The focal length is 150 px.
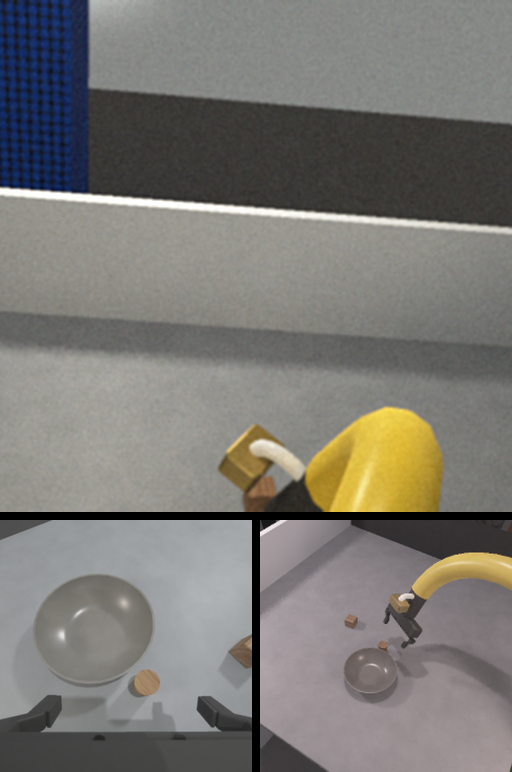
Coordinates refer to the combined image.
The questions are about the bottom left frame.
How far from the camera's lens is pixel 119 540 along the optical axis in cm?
31.2

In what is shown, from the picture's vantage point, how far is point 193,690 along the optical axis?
217 millimetres

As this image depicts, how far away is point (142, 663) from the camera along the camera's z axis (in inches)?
9.01

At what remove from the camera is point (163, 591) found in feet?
0.89

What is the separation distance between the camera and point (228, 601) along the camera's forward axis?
0.868 ft

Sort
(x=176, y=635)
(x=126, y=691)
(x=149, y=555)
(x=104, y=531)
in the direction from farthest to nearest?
(x=104, y=531)
(x=149, y=555)
(x=176, y=635)
(x=126, y=691)

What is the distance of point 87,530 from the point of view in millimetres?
321

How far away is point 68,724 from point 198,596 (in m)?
0.28

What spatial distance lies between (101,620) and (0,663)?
0.536 ft

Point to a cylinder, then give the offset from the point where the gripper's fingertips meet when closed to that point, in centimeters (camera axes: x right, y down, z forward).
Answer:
(146, 683), offset (2.1, 0.2, 6.8)

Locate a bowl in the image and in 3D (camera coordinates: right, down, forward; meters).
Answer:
(93, 628), at (-0.051, -0.028, 0.243)

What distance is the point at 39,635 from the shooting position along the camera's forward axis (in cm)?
20.6

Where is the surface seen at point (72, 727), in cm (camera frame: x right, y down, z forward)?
(-7.0, 10.6, 20.1)

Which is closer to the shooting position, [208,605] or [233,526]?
[208,605]

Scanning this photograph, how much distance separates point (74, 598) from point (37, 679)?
13.4 cm

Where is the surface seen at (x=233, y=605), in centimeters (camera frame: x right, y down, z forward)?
(18.2, -6.9, 26.2)

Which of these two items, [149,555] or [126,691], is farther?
[149,555]

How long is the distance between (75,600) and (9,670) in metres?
0.14

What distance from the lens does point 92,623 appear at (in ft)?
0.81
